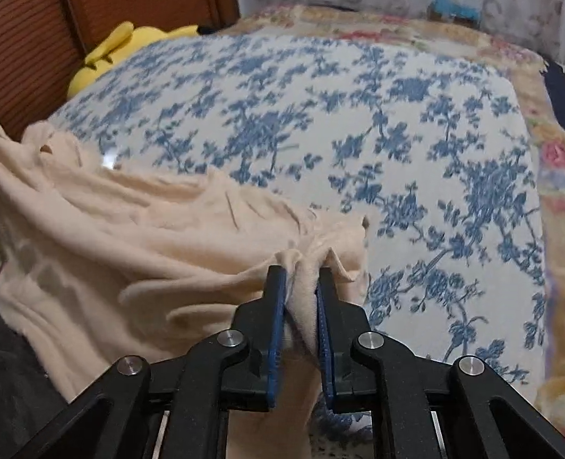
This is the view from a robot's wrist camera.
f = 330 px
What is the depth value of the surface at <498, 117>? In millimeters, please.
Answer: Around 290 mm.
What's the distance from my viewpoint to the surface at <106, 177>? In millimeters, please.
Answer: Around 269 mm.
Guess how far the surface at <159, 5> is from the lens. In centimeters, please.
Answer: Around 99.5 cm.
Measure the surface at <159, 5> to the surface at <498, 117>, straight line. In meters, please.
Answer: Around 1.265 m.
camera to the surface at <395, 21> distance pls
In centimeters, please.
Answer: Around 117.5 cm.
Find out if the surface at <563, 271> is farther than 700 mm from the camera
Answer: No.
